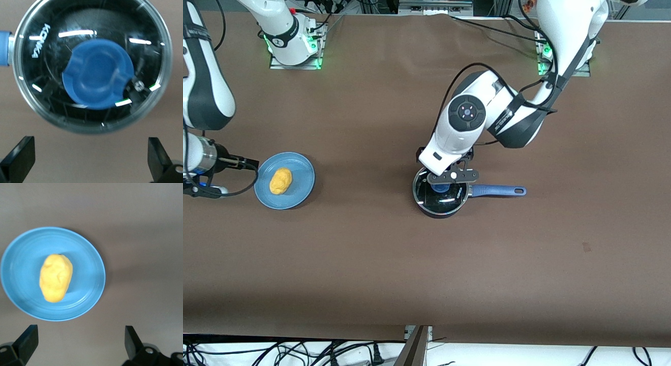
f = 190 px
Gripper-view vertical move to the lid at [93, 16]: up
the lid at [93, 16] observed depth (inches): 7
